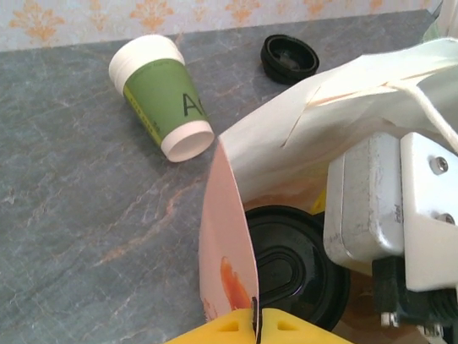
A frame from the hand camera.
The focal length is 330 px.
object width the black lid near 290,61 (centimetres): 9
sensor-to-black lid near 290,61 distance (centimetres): 52
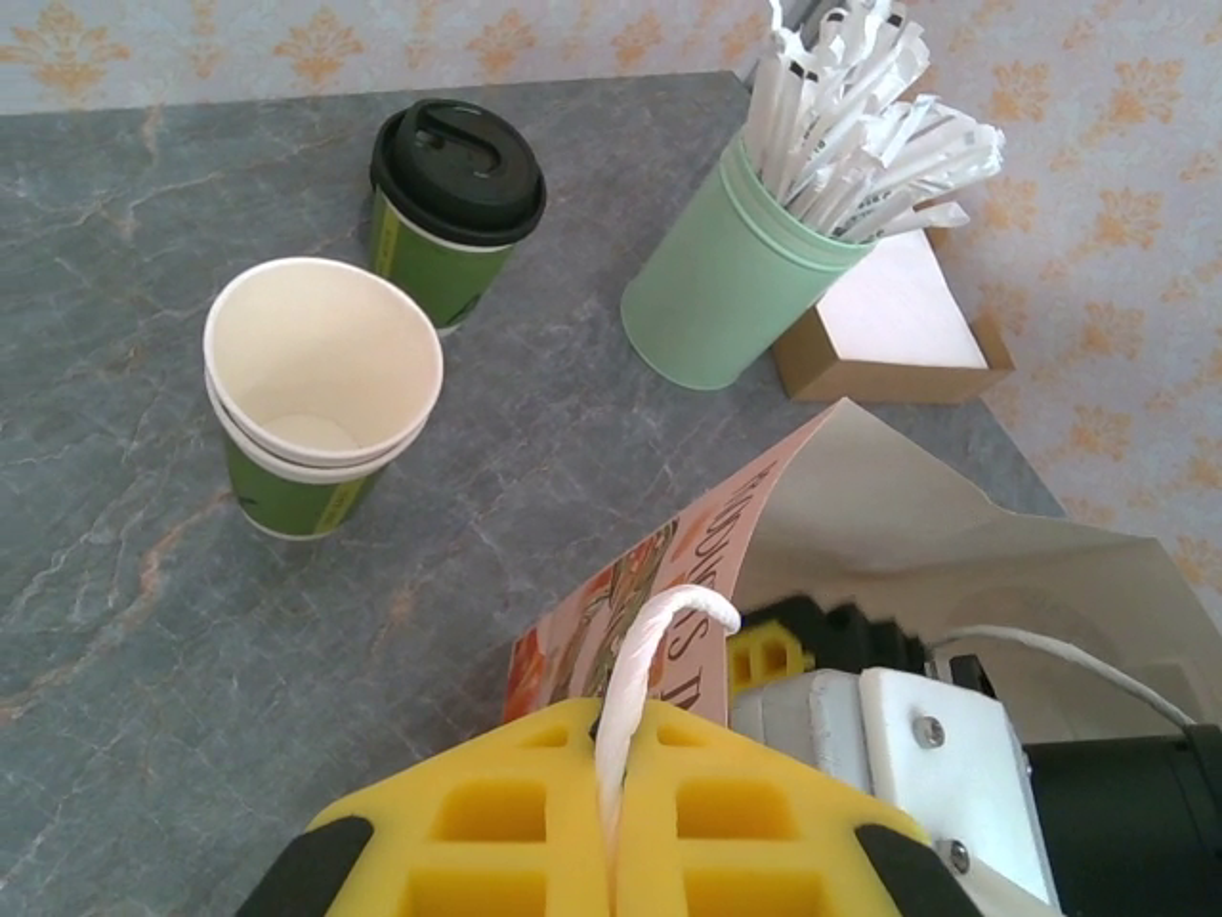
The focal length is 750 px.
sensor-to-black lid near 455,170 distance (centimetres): 36
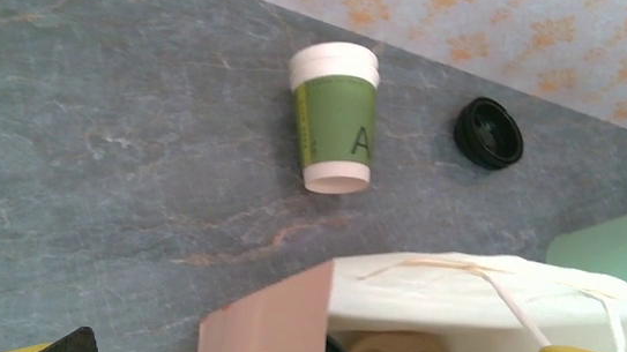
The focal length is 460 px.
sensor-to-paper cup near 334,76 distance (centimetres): 42
